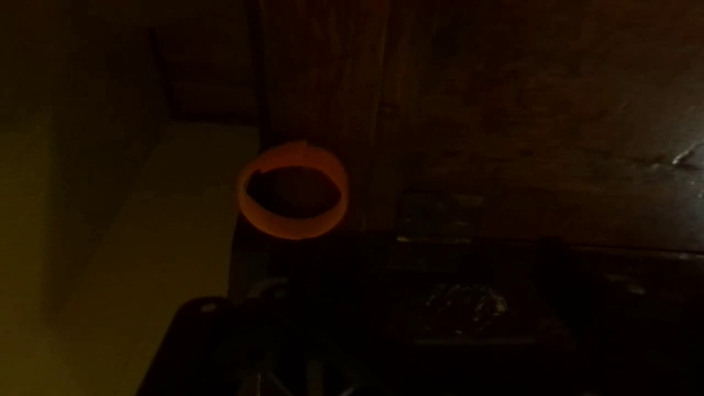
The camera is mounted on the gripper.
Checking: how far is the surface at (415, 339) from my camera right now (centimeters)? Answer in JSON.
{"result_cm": 30.6}
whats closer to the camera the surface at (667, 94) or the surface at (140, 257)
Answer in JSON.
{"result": "surface at (667, 94)"}
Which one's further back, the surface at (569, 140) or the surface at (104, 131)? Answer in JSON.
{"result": "surface at (104, 131)"}
